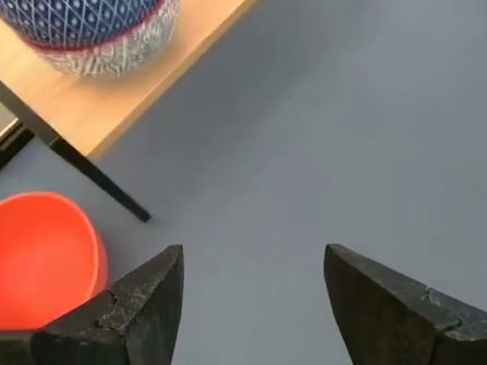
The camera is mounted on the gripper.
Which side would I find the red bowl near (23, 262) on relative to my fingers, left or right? left
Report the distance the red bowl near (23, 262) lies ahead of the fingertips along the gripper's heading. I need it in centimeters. 23.6 cm
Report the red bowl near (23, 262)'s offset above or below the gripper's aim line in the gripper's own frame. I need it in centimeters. 13.8 cm down
